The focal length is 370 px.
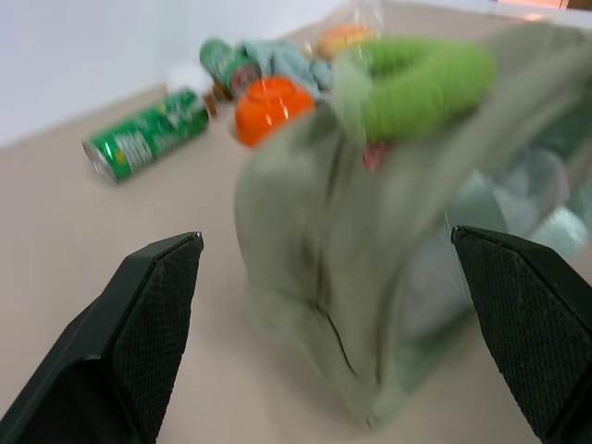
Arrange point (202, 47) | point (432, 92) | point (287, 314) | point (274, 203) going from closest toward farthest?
point (432, 92)
point (274, 203)
point (287, 314)
point (202, 47)

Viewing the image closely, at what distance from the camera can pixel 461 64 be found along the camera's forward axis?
12.5 cm

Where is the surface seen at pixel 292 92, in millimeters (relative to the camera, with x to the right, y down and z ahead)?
(-4, -153, 426)

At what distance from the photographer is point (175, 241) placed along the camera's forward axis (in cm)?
9.3

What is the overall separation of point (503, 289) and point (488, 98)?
0.088m

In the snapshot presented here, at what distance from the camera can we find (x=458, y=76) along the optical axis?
124 millimetres

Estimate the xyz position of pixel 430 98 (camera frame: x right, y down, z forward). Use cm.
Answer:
(4.4, -4.1, 11.9)

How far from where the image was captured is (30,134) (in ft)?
1.677

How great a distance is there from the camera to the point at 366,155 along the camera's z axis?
128 mm

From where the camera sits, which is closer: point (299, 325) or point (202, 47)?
point (299, 325)

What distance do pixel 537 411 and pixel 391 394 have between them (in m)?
0.140

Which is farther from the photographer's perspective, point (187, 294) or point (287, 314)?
point (287, 314)

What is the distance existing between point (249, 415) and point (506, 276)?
18.1 centimetres

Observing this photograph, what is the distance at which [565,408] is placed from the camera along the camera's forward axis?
62 mm

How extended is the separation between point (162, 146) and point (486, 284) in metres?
0.393

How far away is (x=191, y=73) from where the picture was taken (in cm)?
49.9

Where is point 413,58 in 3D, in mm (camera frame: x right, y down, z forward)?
(42, -58, 128)

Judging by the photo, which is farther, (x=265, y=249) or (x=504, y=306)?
(x=265, y=249)

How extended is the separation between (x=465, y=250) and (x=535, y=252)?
22mm

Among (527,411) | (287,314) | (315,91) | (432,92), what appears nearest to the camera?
(527,411)

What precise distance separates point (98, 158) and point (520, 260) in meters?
0.402

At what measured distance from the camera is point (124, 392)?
60mm

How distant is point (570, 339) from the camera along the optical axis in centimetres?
6.1
